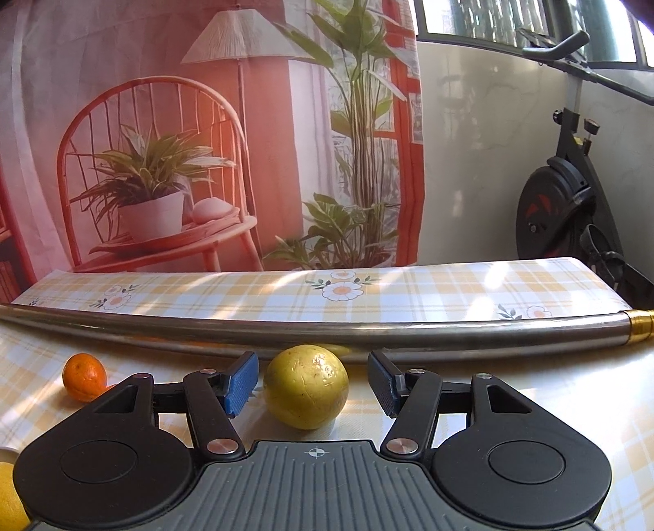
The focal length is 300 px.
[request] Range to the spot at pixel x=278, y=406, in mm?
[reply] 151 mm
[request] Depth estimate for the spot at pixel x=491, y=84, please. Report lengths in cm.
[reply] 86 cm
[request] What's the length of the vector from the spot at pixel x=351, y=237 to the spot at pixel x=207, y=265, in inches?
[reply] 14 in
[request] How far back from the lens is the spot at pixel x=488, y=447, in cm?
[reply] 5 cm
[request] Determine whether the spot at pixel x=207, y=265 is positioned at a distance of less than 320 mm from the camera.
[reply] no
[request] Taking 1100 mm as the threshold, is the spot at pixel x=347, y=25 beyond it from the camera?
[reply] no
